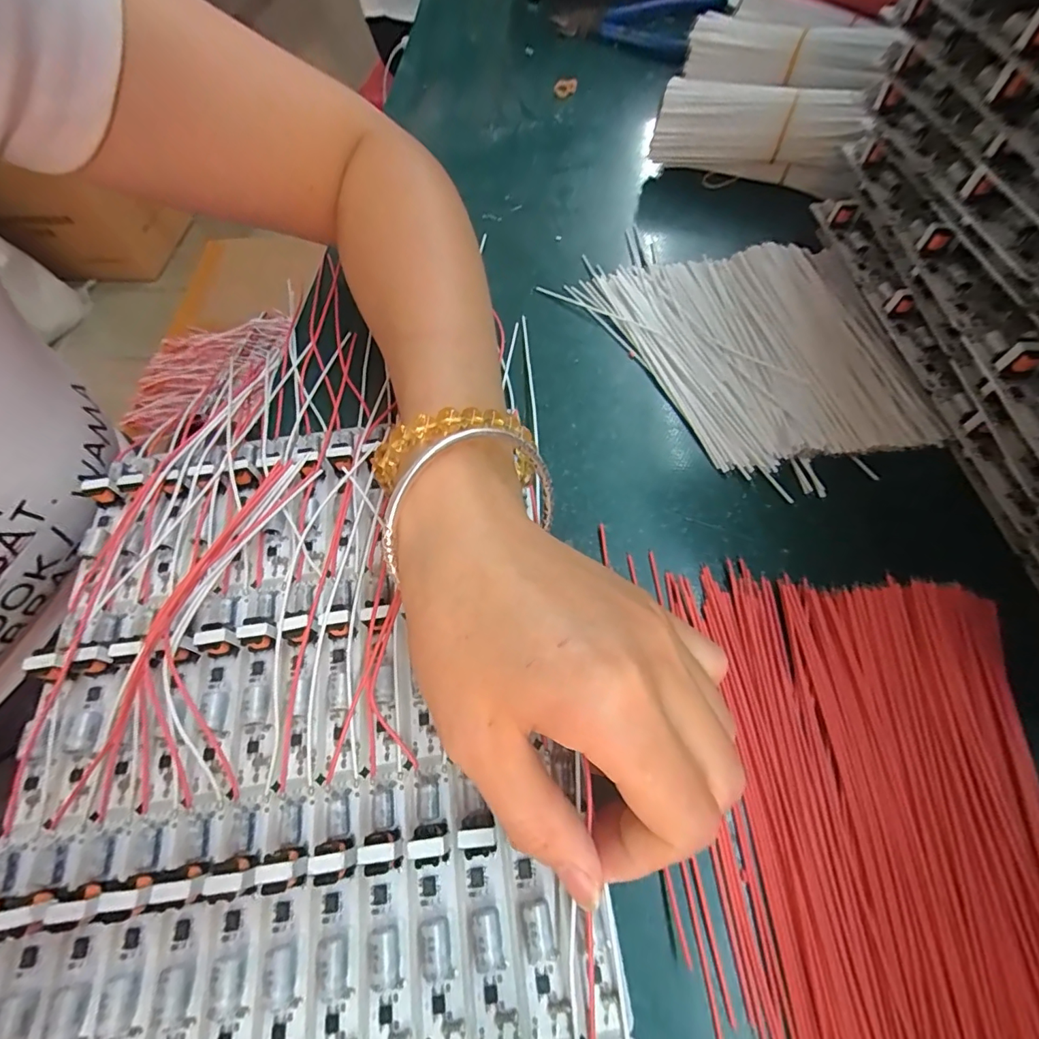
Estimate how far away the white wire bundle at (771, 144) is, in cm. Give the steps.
Edges: (662, 97), (860, 137)
Actual span ≈ 11.9 cm
Apparent span = √((860 - 662)² + (137 - 97)²) = 202 px
Focal length ≈ 480 px
Depth = focal length × actual span / apparent span = 480 × 11.9 / 202 = 28.3 cm
